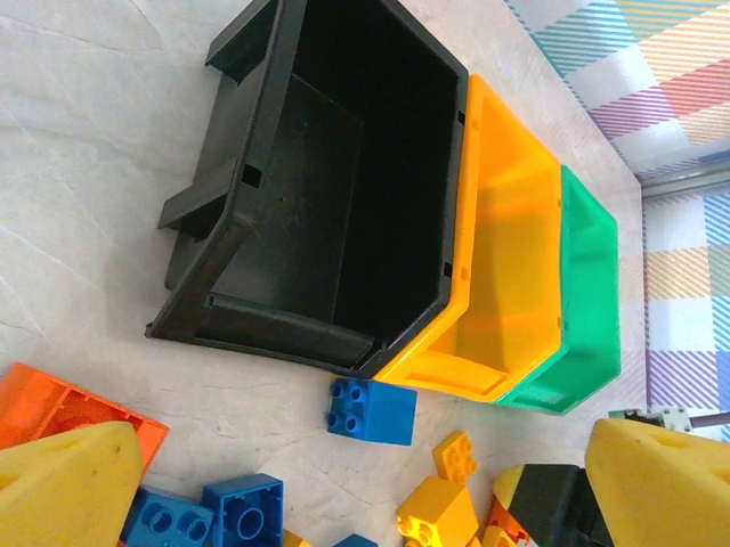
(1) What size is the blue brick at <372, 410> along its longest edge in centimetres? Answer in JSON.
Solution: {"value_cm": 4.9}
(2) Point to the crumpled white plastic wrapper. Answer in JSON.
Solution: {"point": null}
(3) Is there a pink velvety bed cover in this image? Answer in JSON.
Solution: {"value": false}
